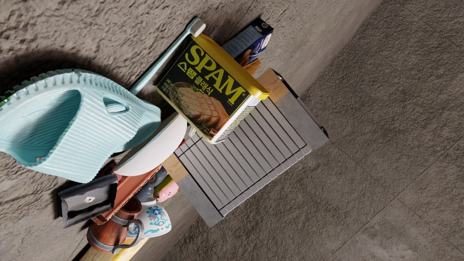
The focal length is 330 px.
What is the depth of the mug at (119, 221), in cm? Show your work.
Edge pixels: (88, 241), (141, 205)
Real span ≈ 13.6 cm
Span in pixels = √((141 - 88)² + (241 - 205)²) = 64 px
Depth = focal length × real span / span in pixels = 330 × 13.6 / 64 = 70.1 cm
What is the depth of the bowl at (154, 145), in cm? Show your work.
Edge pixels: (123, 175), (186, 120)
Real span ≈ 13.8 cm
Span in pixels = √((186 - 123)² + (175 - 120)²) = 84 px
Depth = focal length × real span / span in pixels = 330 × 13.8 / 84 = 54.2 cm
